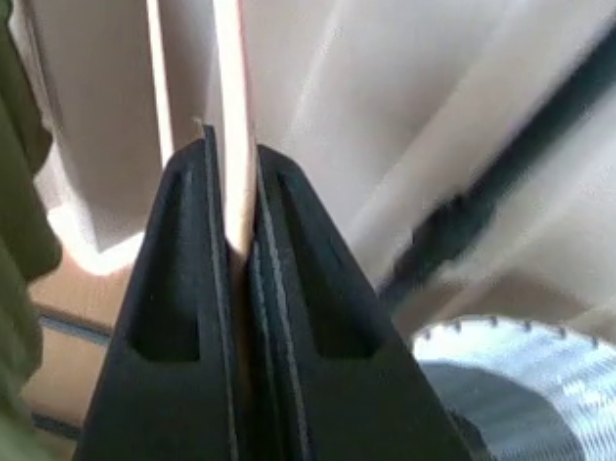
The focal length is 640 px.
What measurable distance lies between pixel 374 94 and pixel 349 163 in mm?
144

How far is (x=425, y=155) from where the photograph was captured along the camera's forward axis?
801 mm

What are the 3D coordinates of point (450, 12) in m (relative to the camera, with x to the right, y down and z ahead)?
(0.124, -0.194, 0.587)

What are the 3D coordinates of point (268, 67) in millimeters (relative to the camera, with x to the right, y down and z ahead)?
(-42, -175, 679)

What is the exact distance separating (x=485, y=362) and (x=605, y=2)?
0.47m

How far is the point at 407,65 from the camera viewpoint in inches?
25.81

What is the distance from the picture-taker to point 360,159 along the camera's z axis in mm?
820

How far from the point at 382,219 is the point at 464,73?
309mm

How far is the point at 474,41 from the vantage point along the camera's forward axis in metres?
0.62

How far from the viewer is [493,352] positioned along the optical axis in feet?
2.79

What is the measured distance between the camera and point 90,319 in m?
1.05

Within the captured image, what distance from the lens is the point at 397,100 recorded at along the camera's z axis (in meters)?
0.71

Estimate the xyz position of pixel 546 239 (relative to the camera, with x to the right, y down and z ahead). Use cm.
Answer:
(28.7, 0.9, 85.8)

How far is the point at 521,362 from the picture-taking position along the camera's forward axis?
0.86 m

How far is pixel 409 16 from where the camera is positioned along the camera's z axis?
1.948ft

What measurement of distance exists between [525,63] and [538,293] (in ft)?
1.44

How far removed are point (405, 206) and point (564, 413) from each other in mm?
320
